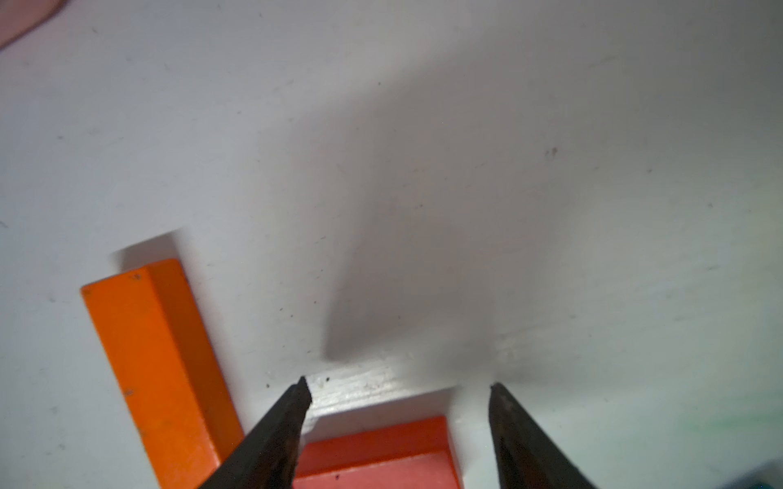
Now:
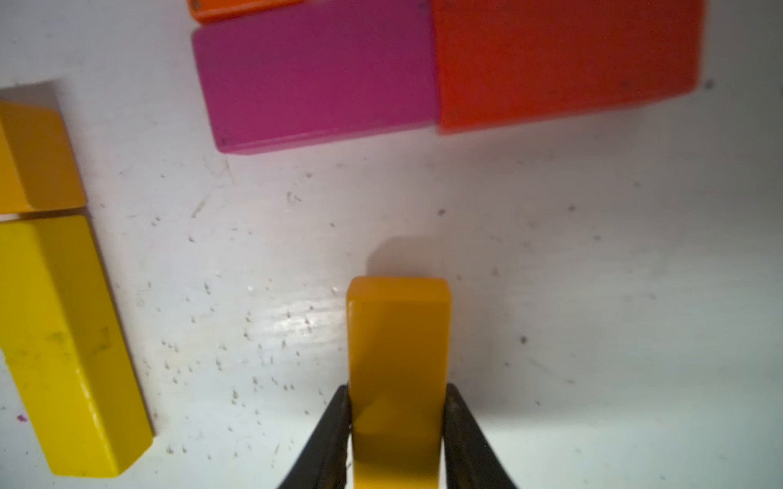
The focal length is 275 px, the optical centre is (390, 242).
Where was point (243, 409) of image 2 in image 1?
out of view
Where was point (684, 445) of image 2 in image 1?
out of view
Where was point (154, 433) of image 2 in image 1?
out of view
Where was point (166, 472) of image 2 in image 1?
out of view
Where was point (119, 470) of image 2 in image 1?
out of view
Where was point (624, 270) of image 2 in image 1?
out of view
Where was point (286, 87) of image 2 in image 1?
out of view
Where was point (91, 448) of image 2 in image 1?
out of view
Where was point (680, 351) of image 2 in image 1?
out of view
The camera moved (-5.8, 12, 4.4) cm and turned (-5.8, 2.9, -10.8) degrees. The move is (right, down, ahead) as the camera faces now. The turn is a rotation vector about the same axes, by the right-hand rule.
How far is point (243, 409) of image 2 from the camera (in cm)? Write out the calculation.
Match in image 1: out of view, so can't triangulate
Estimated depth ≈ 10.9 cm
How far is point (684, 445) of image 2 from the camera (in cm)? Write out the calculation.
Match in image 1: out of view, so can't triangulate
Estimated depth ≈ 9.8 cm
